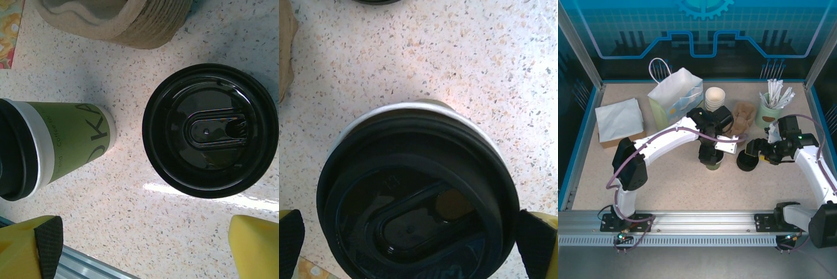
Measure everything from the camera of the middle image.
- Please give the horizontal and the vertical move that line up the jaws with the black lid at <415, 197>. Round it.
- Right by 0 centimeters, up by 1 centimeter
